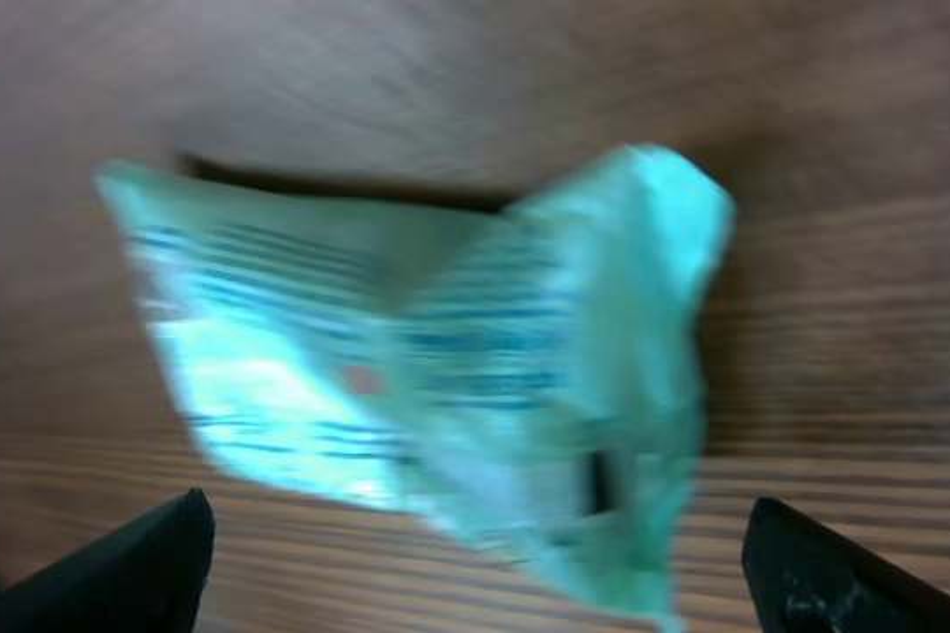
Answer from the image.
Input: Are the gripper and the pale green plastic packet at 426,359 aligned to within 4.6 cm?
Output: Yes
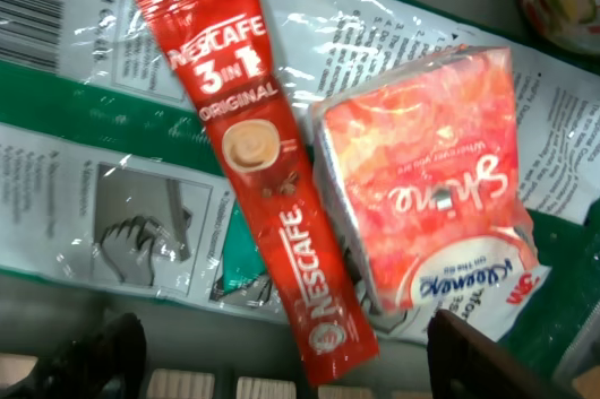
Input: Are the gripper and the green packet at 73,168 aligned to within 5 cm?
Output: No
